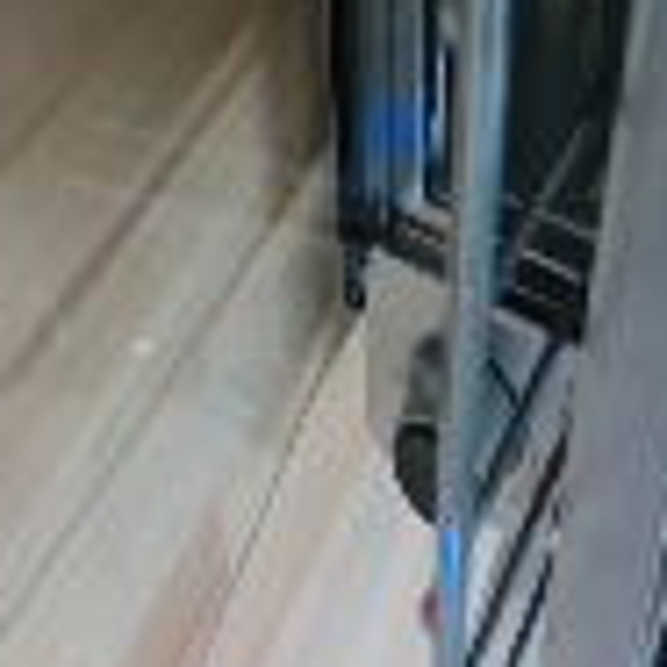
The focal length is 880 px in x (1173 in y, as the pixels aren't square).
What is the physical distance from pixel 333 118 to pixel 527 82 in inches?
2.93

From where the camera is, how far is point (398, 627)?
0.47m

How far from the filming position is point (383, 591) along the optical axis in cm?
43.1

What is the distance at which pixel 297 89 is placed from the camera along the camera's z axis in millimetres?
228

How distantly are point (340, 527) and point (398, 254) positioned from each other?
5.07 inches

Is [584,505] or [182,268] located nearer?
[584,505]

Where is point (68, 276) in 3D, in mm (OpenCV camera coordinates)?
(-49, -8, 164)

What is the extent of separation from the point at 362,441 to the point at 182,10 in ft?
0.65

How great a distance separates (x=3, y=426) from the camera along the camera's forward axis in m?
0.16

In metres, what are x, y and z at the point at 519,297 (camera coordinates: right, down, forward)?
(0.050, -0.007, 0.237)

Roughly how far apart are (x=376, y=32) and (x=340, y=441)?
139mm

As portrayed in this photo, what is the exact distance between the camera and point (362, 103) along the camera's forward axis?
231 millimetres

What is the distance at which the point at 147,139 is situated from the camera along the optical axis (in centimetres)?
17.6

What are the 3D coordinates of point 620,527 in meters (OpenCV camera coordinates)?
(0.035, 0.018, 0.109)

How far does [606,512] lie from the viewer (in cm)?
11.0

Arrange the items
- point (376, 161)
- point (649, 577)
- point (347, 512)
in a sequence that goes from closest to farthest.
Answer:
point (649, 577), point (376, 161), point (347, 512)

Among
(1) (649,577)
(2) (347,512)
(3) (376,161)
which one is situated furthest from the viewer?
(2) (347,512)

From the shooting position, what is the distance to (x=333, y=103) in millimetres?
225

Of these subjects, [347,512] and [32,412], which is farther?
[347,512]

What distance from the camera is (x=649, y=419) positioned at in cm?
9.9

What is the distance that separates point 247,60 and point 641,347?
0.13 metres

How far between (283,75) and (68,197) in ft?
0.25

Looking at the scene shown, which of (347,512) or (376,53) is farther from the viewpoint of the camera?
(347,512)
